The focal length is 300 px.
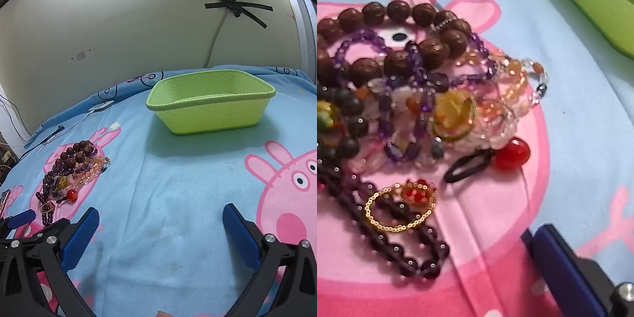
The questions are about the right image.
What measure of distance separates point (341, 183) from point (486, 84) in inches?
3.64

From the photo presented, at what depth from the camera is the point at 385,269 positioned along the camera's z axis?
0.333 ft

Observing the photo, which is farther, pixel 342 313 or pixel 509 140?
pixel 509 140

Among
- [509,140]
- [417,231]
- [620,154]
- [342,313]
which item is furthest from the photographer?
[620,154]

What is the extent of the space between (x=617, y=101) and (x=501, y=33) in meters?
0.09

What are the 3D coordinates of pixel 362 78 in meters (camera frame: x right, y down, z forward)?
(-0.053, -0.038, 0.134)

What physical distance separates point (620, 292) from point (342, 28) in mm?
197

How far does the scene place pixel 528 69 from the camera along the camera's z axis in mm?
179

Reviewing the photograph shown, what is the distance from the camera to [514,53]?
18.5 centimetres

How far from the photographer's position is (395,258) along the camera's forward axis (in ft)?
0.33

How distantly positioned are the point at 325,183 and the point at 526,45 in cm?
15.3

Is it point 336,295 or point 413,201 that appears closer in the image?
point 336,295

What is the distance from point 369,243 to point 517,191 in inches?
2.56

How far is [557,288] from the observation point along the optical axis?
0.10 m

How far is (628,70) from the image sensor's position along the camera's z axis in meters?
0.21

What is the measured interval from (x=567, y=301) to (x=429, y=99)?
0.311ft

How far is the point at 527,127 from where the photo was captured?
0.15m

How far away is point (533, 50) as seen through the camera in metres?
0.19

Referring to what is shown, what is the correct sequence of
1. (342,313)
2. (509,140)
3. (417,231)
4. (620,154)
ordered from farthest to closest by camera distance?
(620,154), (509,140), (417,231), (342,313)

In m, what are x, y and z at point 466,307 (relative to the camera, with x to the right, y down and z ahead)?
(-0.001, 0.053, 0.100)

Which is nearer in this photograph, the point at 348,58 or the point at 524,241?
the point at 524,241

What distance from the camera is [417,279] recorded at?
10.2 cm

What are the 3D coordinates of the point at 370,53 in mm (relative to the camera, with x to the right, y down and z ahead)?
(-60, -62, 163)
